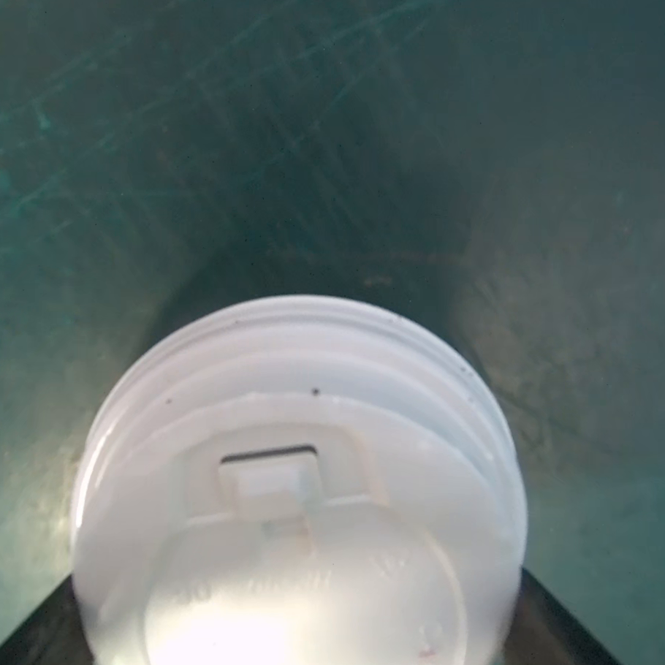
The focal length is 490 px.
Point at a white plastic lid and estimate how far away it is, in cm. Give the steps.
Position in the image: (301, 509)
Edges: (71, 534), (525, 534)
Apparent size = 525 - 71 = 454 px
True size ≈ 8.2 cm
Distance from the camera = focal length · true size / apparent size = 490 · 8.2 / 454 = 8.9 cm
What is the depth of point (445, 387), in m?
0.092
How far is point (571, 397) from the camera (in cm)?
11.1
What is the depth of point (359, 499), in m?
0.085
